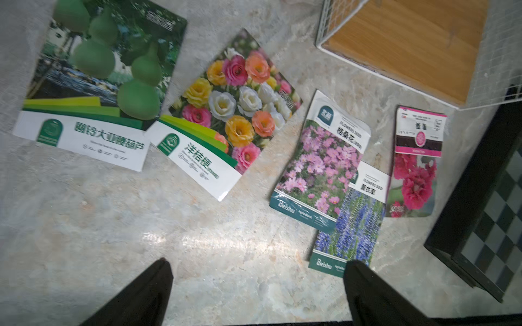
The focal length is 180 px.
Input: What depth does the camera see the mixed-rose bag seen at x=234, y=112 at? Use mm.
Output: 236 mm.
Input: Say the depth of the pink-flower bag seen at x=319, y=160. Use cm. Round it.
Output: 27 cm.
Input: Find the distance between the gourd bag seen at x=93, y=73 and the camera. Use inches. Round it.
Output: 8 in.
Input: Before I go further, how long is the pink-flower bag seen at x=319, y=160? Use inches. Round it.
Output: 7 in.
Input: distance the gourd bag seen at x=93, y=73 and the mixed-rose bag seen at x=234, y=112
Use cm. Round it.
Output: 16 cm.
